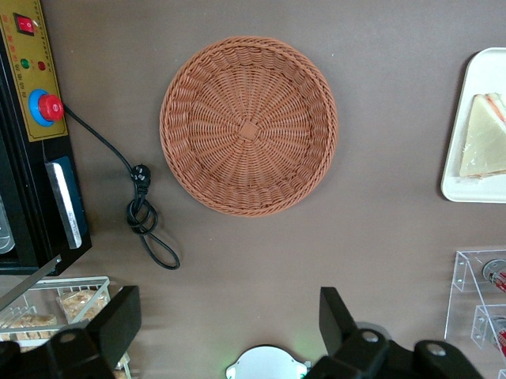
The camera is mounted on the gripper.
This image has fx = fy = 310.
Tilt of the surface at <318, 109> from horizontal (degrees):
62
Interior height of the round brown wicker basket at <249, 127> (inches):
1.7
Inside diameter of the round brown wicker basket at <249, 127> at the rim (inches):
10.8
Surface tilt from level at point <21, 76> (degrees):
87
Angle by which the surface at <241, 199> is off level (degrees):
56
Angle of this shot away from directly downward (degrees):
17
